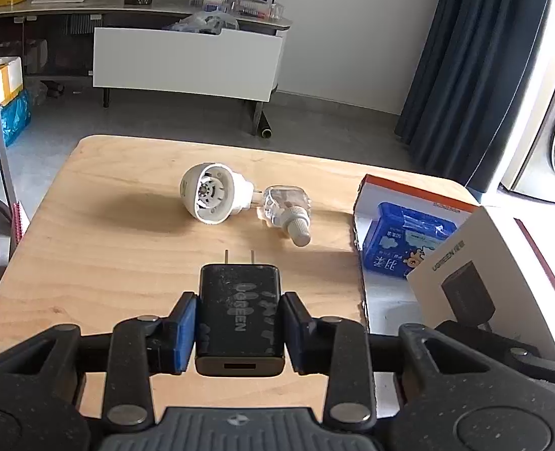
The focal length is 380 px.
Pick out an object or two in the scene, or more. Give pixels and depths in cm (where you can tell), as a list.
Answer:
- wooden table (121, 254): 29.3 cm
- black wall charger (239, 316): 13.7 cm
- clear small bottle (287, 206)

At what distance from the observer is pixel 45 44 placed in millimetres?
1116

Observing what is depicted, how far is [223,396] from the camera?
0.220m

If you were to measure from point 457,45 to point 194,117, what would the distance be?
1.095 metres

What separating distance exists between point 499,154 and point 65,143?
154.1 cm

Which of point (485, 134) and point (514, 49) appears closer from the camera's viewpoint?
point (514, 49)

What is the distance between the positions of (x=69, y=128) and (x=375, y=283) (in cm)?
124.4

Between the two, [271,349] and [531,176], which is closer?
[271,349]

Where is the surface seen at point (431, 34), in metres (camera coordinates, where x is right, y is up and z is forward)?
(0.702, 0.831, 1.416)

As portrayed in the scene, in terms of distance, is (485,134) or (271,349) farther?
(485,134)

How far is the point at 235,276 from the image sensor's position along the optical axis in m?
0.150

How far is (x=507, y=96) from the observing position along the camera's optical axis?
1.062 meters

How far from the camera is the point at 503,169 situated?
4.397 feet

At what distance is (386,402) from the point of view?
236 millimetres

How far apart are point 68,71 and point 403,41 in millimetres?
1447

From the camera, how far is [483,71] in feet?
3.730

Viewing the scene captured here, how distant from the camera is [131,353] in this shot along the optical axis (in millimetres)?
80

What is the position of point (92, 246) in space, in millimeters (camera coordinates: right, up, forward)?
(-155, -19, 291)
